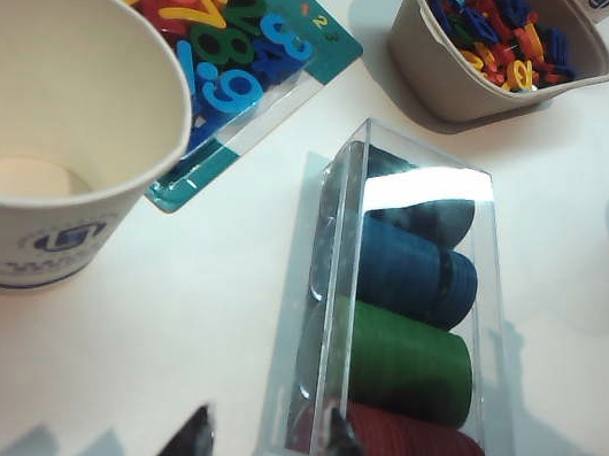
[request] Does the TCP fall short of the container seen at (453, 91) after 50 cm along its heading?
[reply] No.
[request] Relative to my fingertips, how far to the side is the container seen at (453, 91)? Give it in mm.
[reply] right 86
